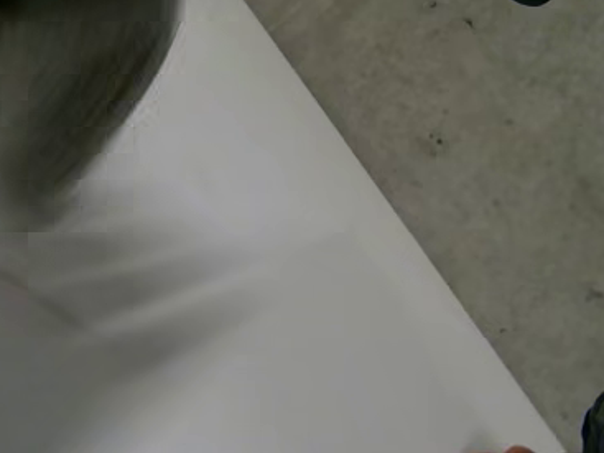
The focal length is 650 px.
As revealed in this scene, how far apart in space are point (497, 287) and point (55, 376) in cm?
53.3

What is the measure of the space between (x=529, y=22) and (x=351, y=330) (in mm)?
383

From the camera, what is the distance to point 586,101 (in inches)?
24.20

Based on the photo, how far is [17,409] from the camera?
0.599 feet

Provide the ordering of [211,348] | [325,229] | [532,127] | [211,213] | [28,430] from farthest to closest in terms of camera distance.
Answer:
[532,127] → [325,229] → [211,213] → [211,348] → [28,430]

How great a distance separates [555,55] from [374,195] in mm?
210

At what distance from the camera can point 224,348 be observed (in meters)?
0.284

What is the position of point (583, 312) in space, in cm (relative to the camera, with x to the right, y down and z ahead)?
(26.1, 7.9, 63.7)

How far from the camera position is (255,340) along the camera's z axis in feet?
1.010

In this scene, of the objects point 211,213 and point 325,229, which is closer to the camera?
point 211,213

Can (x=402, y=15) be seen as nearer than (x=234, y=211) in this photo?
No

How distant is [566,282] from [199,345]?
18.43 inches

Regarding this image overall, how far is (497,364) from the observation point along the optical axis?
0.642 metres

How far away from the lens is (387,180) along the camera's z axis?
688 millimetres

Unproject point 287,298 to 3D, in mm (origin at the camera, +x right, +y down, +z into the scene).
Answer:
(-9, 39, 359)

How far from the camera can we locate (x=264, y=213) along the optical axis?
402 mm

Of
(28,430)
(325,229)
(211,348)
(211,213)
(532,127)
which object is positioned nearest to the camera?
(28,430)

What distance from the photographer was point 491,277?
2.175 ft

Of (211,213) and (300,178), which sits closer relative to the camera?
(211,213)

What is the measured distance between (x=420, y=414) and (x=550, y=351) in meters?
0.288

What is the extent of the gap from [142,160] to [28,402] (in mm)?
157

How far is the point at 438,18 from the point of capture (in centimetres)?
65.2

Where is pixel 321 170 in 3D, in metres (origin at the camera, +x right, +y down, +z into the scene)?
(0.016, -0.048, 0.557)
